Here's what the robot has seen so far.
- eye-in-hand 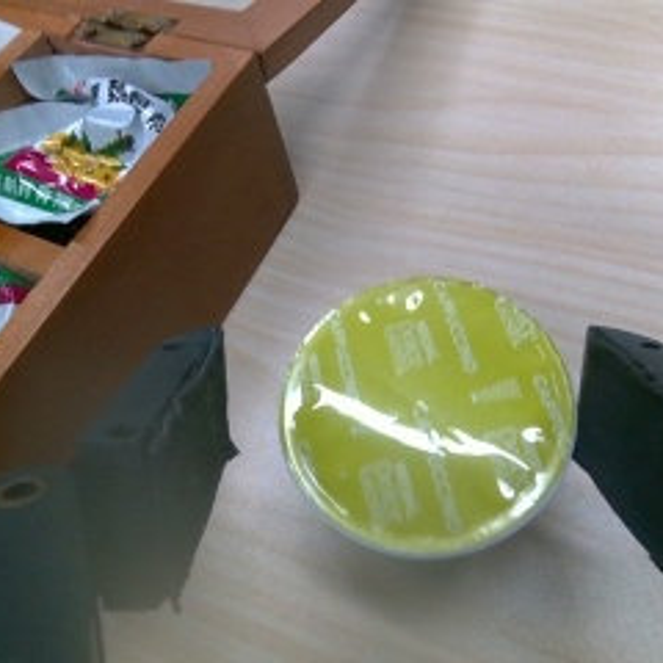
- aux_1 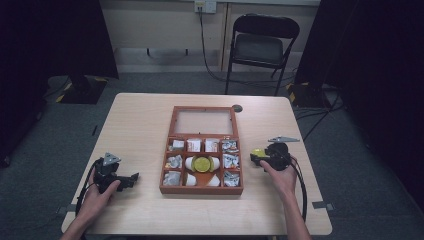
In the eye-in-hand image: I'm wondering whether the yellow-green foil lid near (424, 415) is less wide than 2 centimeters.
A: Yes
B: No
B: No
